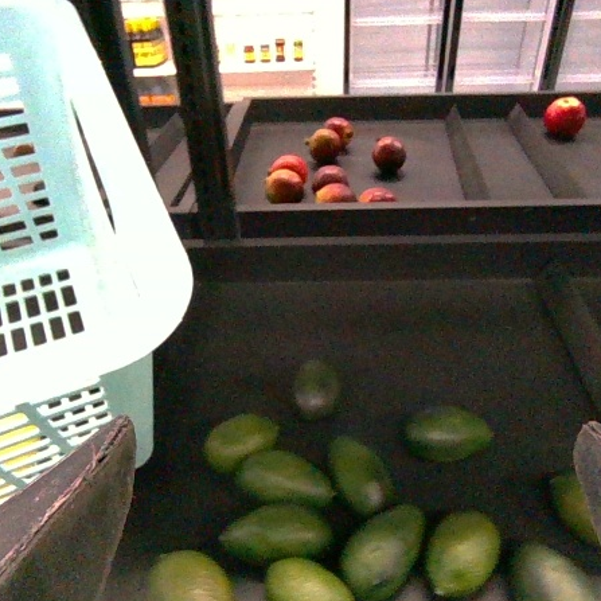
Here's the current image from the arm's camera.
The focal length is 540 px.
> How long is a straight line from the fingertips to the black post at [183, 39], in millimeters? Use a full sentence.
From the fingertips, the distance to the black post at [183, 39] comes to 389mm.
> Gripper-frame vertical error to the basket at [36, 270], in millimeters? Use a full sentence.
The up/down offset of the basket at [36, 270] from the tool axis, in the gripper's own frame, is 113mm down.
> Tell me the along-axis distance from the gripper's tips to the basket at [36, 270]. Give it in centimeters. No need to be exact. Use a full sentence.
To be level with the basket at [36, 270], the gripper must still advance 32cm.
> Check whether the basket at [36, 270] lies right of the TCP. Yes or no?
no
